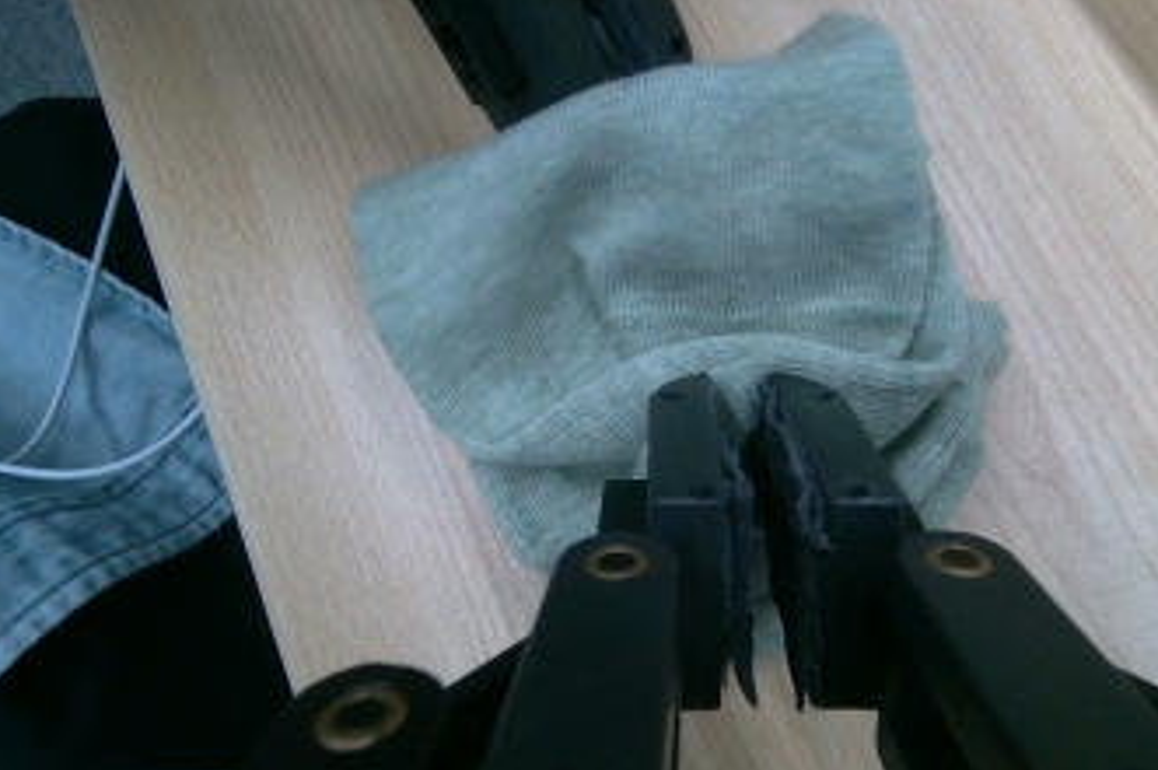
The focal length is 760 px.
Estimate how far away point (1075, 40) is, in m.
0.14
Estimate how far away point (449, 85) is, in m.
0.15
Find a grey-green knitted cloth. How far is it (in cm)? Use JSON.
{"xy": [687, 243], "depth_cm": 9.1}
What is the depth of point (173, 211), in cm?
14.2
